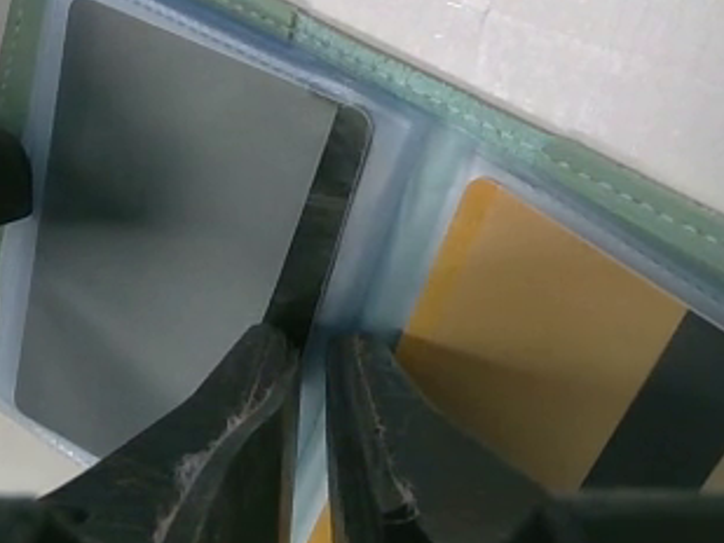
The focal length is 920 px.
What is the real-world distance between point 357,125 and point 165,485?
2.74 inches

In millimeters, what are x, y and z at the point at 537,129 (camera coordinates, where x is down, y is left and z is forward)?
(-19, -24, 124)

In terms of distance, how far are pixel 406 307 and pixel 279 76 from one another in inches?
1.59

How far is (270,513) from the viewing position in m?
0.102

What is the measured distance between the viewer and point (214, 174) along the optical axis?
146 mm

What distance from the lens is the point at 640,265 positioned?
0.395 ft

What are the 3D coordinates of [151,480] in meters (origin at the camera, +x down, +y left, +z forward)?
(0.019, 0.019, 0.080)

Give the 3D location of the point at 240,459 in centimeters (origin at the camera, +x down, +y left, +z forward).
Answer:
(1.8, 1.1, 8.5)

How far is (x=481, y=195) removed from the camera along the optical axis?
0.128 meters

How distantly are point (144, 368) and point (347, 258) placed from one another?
5.1 centimetres

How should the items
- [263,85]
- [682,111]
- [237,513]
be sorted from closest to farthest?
[237,513] → [682,111] → [263,85]

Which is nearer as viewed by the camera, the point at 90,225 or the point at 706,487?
the point at 706,487

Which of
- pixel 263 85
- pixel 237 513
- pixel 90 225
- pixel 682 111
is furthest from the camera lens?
pixel 90 225

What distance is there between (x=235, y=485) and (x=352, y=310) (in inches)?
2.55

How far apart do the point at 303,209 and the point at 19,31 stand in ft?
0.220

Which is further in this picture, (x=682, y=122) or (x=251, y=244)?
(x=251, y=244)

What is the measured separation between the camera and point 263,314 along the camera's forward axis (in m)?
0.150

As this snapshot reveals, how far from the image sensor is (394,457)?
8.7cm

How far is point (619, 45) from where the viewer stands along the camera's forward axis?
0.385ft

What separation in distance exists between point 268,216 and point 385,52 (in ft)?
0.105

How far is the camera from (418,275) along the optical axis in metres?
0.136

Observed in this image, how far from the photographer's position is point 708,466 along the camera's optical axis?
12.4cm

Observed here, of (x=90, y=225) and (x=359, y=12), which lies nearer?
(x=359, y=12)
